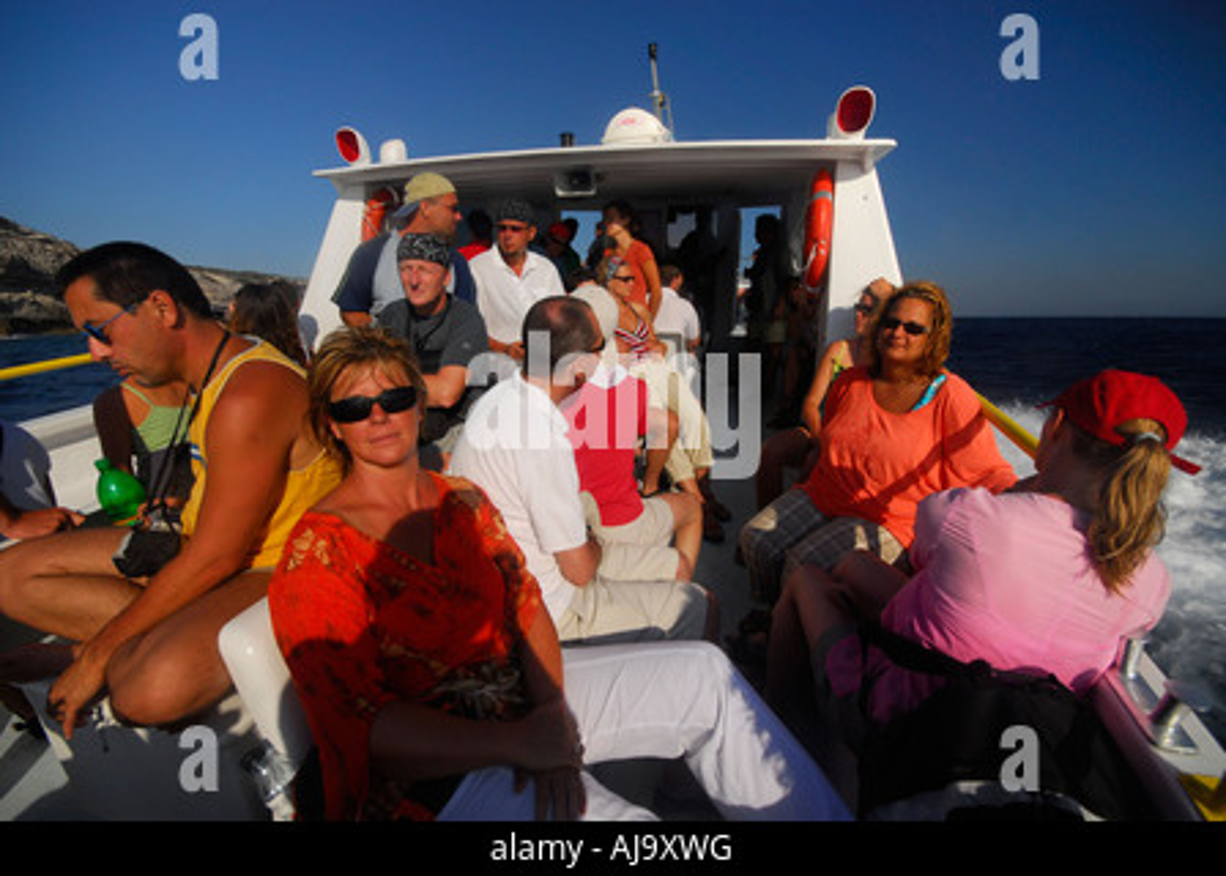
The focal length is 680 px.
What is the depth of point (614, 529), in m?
1.729
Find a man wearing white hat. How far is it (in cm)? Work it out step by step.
Position in the image: (513, 277)
Edge pixels: (507, 354), (518, 201)
Apparent size = sqrt((518 - 507)^2 + (354 - 201)^2) = 153 px
Actual size ≈ 59.9 cm
Depth = focal length * actual size / apparent size = 680 * 59.9 / 153 = 266.2 cm
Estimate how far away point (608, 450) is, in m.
1.720
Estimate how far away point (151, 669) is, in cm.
105.6
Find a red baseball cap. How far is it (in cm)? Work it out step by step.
Position in the image: (1126, 406)
Edge pixels: (1063, 392), (1186, 425)
Apparent size = sqrt((1186 - 1063)^2 + (425 - 392)^2) = 127 px
Actual size ≈ 20.4 cm
Depth = focal length * actual size / apparent size = 680 * 20.4 / 127 = 109.2 cm
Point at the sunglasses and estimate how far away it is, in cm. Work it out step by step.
Position in the image: (368, 403)
Edge pixels: (329, 414), (414, 395)
Apparent size = sqrt((414 - 329)^2 + (414 - 395)^2) = 87 px
Actual size ≈ 14.7 cm
Depth = focal length * actual size / apparent size = 680 * 14.7 / 87 = 114.9 cm
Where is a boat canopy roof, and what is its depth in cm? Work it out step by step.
Position in the image: (633, 168)
Edge pixels: (316, 173), (890, 146)
Apparent size = sqrt((890 - 316)^2 + (173 - 146)^2) = 575 px
Actual size ≈ 281.3 cm
Depth = focal length * actual size / apparent size = 680 * 281.3 / 575 = 332.7 cm
